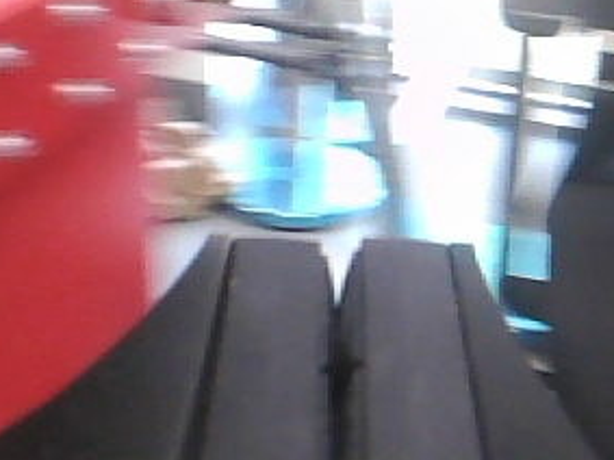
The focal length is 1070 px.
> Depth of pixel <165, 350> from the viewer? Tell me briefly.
About 9.5cm.
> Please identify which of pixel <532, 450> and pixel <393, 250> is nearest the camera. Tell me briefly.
That's pixel <532, 450>.
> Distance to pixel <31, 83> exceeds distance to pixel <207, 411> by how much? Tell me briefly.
Roughly 51.0cm.
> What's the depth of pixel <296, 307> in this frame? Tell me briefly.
Somewhere near 10.3cm.
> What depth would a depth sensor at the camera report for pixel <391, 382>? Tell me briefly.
Pixel <391, 382> sits about 9.1cm away.
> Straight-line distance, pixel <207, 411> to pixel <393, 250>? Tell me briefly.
My estimate is 3.3cm.
